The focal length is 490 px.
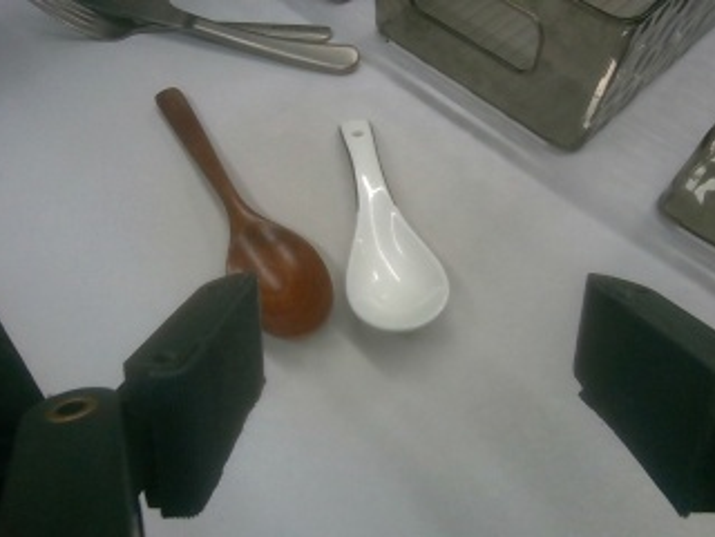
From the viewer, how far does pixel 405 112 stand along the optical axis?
0.894ft

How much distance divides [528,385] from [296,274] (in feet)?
0.35

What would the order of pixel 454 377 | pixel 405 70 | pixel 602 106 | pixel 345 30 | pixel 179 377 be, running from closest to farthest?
pixel 179 377, pixel 454 377, pixel 602 106, pixel 405 70, pixel 345 30

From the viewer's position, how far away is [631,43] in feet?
0.64

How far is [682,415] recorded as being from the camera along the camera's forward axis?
0.07m

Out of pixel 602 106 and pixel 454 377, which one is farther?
pixel 602 106

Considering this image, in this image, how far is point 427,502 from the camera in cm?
17.8

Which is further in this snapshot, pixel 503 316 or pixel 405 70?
pixel 405 70

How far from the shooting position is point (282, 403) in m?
0.20

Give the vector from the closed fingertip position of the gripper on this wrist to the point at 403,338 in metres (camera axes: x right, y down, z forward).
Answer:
(0.007, 0.024, 0.097)

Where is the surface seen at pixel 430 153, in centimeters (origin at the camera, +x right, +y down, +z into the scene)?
(3.9, -6.1, 25.7)

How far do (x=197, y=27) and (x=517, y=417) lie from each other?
292mm

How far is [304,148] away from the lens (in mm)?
265

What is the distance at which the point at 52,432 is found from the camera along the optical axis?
0.06 m

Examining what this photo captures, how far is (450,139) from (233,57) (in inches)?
5.83

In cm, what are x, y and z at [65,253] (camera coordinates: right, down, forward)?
(-14.3, -0.7, 24.2)

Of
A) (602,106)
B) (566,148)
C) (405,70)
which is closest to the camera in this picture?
(602,106)

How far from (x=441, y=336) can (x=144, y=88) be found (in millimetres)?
232

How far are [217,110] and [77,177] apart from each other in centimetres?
8.4

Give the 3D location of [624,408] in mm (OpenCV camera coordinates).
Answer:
(47, 25, 83)

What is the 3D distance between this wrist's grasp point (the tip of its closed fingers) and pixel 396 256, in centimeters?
10.3

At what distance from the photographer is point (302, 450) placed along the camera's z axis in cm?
19.0

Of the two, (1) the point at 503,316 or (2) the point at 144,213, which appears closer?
(1) the point at 503,316

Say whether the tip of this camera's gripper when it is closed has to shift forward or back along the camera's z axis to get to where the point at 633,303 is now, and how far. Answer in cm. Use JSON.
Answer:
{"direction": "back", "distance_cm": 2.9}

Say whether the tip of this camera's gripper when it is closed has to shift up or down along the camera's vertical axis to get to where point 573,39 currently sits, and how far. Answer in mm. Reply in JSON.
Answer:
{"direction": "up", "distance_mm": 104}

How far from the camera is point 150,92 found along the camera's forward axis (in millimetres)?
294

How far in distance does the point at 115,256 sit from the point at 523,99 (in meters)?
0.22
